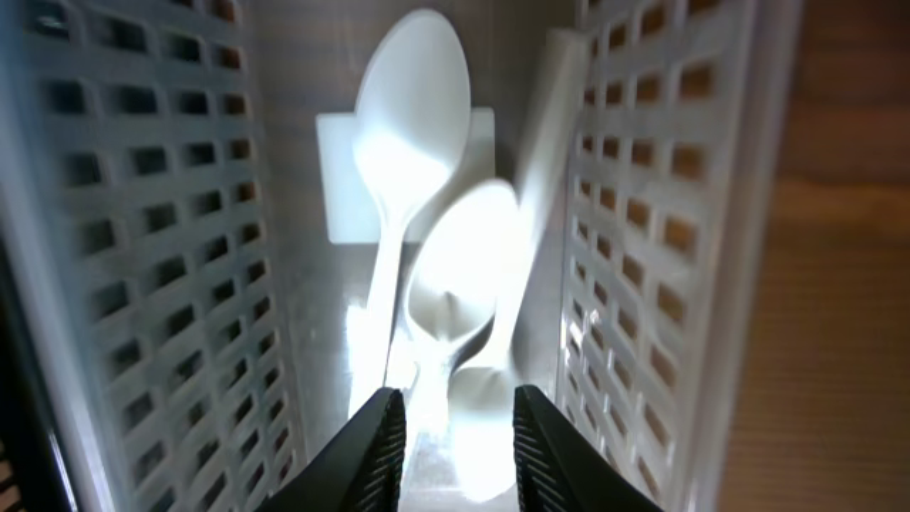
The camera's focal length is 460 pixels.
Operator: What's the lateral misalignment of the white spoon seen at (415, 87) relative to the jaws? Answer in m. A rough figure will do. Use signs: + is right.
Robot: -0.01
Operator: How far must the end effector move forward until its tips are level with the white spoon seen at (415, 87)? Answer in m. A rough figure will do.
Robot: 0.08
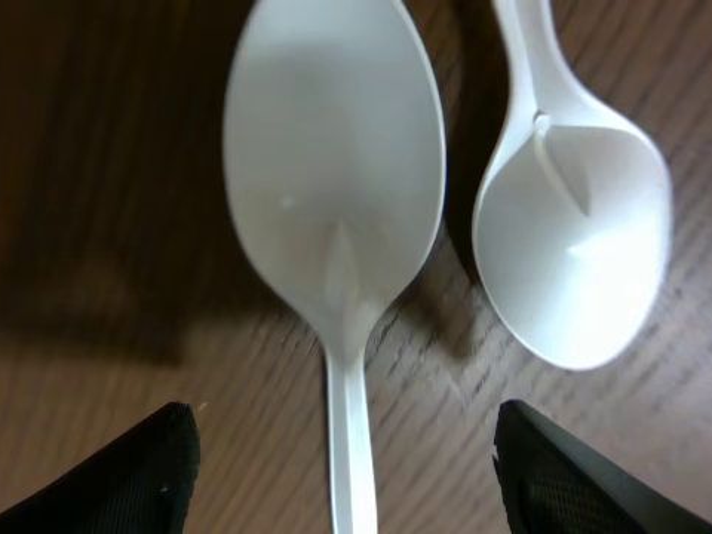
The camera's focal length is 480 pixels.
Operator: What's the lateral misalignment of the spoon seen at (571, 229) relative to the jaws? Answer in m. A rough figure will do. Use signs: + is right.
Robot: 0.05
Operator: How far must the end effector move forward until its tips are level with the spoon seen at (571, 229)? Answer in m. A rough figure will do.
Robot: 0.02
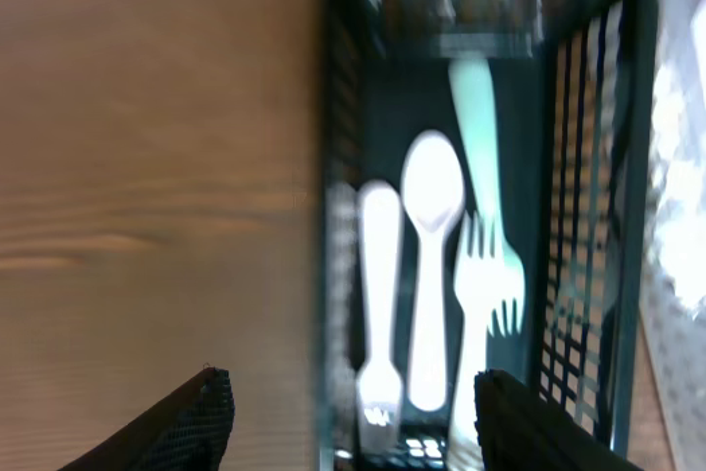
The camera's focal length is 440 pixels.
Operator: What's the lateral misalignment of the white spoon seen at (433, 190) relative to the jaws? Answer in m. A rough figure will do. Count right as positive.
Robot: 0.05
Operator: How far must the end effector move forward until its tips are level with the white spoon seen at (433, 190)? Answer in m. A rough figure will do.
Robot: 0.17
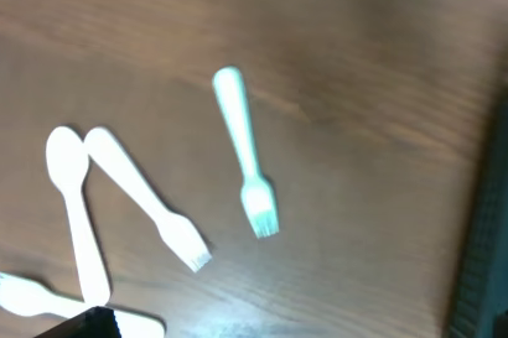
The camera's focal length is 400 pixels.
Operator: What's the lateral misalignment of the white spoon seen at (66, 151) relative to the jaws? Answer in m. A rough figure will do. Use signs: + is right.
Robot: -0.21
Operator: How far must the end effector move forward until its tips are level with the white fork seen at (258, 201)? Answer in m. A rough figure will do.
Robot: 0.25
